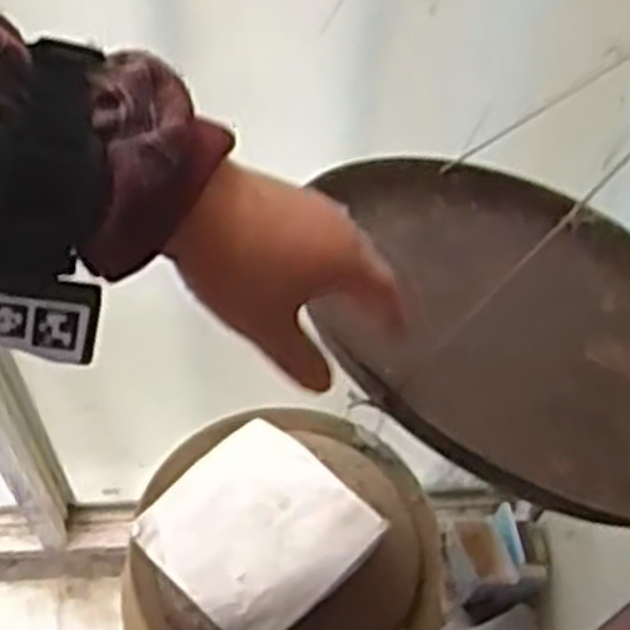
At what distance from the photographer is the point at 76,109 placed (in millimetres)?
359

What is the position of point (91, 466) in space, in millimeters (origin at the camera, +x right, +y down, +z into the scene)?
(-249, 169, 1220)

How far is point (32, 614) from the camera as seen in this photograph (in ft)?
4.11

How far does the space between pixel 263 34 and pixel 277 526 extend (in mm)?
392

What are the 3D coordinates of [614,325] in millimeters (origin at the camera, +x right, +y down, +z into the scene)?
(186, 7, 692)

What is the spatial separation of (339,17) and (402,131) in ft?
0.34

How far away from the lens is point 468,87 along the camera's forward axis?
658mm

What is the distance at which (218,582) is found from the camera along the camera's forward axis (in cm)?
82.0

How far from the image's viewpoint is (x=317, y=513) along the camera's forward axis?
84.1cm

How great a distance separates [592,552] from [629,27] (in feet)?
1.86

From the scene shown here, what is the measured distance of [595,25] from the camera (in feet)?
2.05

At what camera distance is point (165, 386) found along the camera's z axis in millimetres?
1124

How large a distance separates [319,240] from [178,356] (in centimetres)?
69.1

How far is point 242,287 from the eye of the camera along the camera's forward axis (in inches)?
16.12

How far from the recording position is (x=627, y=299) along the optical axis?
2.343 feet

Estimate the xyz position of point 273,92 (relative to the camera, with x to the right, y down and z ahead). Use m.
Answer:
(-0.024, -0.126, 0.638)
